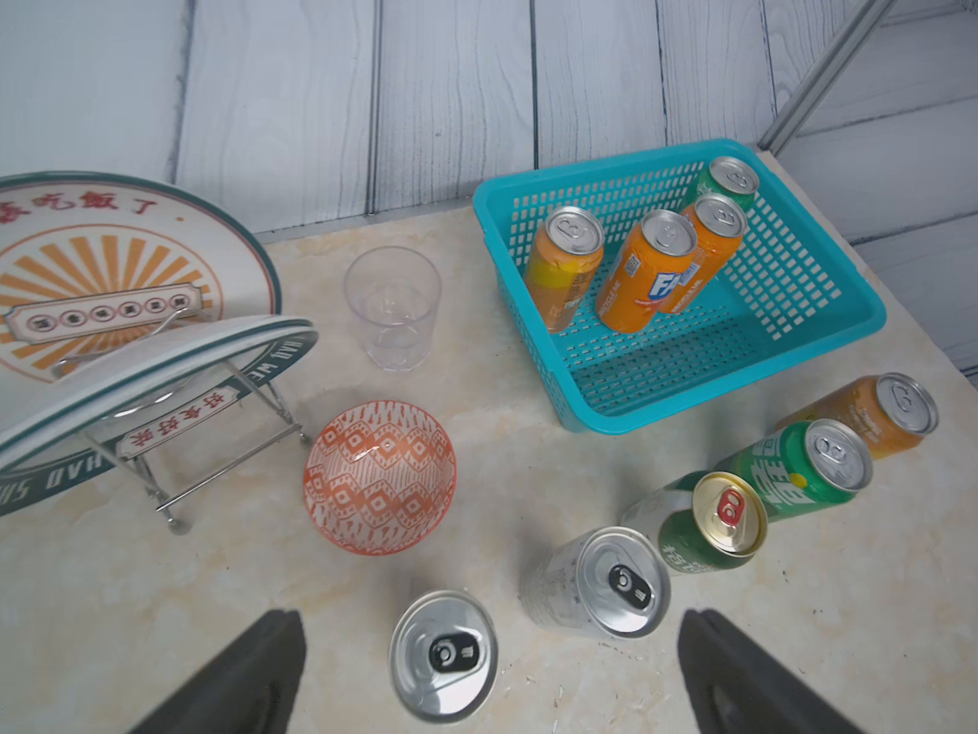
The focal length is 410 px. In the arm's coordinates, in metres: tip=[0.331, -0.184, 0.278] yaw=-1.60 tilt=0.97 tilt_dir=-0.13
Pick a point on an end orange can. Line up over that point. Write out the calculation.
End orange can: pixel (716, 215)
Where the gripper would land: (445, 622)
Offset right in the picture ≈ 0.246 m
Offset up in the picture ≈ 0.319 m
Picture right, in the arm's axes = (cos(yaw), sin(yaw)) = (cos(-1.60), sin(-1.60)) = (-0.029, -1.000)
Picture up, in the arm's axes = (-sin(yaw), cos(yaw)) = (1.000, -0.029)
Move = offset right * picture right + offset up * picture up = 0.246 * (-0.029, -1.000) + 0.319 * (1.000, -0.029) = (0.312, -0.255) m
Goal = tip + move = (0.331, -0.184) + (0.312, -0.255) = (0.643, -0.439) m
Length of the move = sqrt(0.312^2 + (-0.255)^2) = 0.403 m
Lined up before moving (within 0.02 m)? 0.403 >= 0.02, so no
